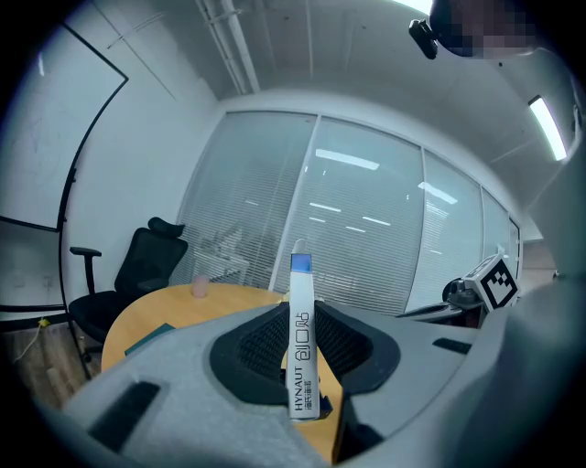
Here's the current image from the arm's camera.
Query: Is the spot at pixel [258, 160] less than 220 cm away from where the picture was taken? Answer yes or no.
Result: yes
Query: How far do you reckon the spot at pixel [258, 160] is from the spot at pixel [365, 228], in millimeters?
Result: Somewhere around 1051 mm.
